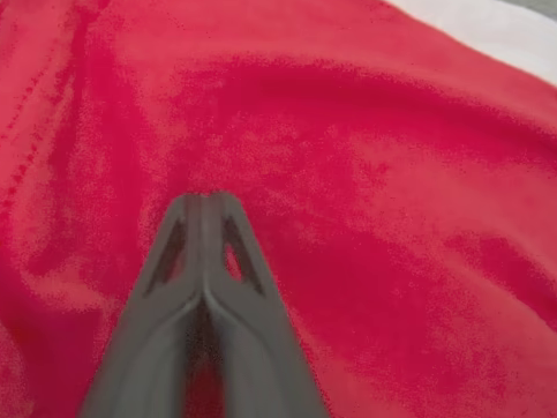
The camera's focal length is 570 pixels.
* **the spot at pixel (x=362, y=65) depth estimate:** 13 centimeters
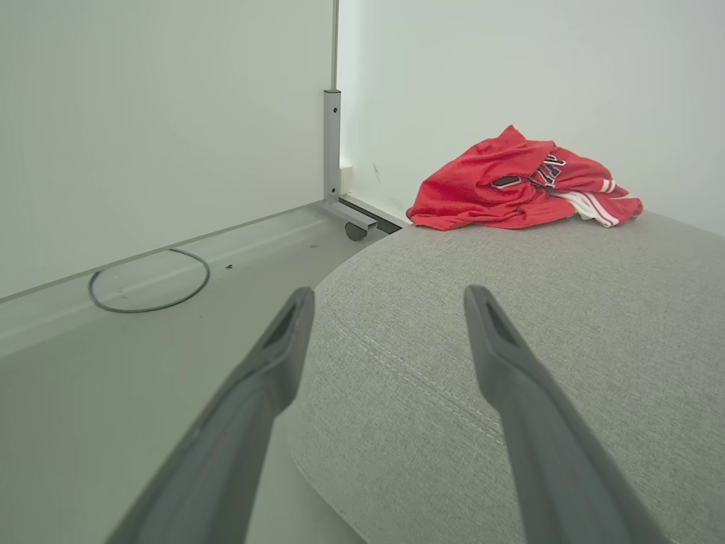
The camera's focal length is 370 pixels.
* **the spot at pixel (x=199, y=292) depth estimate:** 81 centimeters
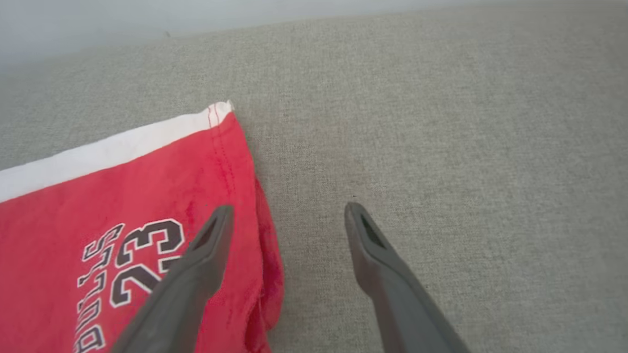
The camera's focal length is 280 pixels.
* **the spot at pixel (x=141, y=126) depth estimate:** 19 centimeters
